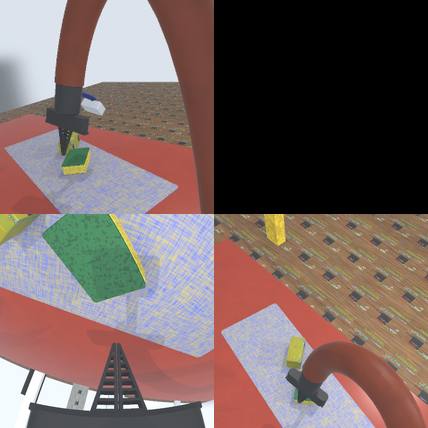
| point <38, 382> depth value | 1.612 m |
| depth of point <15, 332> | 0.339 m |
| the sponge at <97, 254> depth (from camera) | 0.114 m |
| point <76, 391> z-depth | 2.144 m |
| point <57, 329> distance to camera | 0.278 m |
